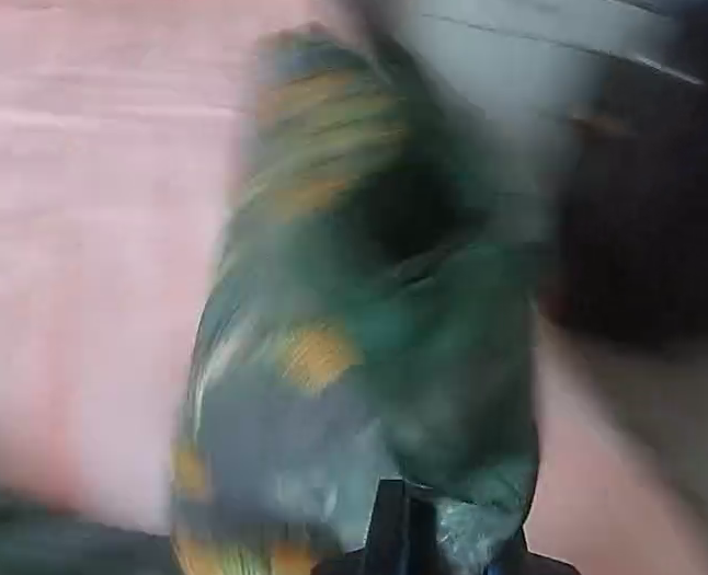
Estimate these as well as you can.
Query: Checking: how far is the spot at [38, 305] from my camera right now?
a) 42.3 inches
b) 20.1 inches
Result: b) 20.1 inches
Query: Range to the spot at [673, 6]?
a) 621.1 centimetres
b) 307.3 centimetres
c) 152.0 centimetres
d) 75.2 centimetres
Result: c) 152.0 centimetres
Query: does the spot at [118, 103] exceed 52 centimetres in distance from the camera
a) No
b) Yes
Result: b) Yes
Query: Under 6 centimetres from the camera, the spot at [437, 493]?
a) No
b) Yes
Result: a) No
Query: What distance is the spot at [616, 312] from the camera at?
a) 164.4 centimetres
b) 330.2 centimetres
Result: a) 164.4 centimetres
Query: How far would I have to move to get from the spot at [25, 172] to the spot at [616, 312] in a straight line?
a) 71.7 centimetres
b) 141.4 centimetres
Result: b) 141.4 centimetres
